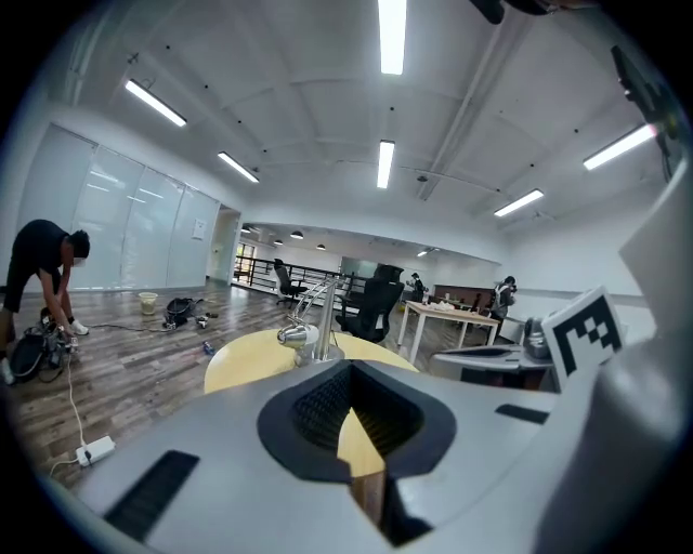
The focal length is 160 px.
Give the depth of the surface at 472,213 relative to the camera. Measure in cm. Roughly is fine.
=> That's 369 cm.
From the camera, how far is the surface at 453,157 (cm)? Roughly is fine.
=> 223 cm or so.
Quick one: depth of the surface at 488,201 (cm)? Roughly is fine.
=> Maybe 303 cm.
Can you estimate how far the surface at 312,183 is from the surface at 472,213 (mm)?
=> I get 4579 mm.
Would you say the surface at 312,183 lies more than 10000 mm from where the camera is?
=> No.
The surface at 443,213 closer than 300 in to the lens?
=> Yes.
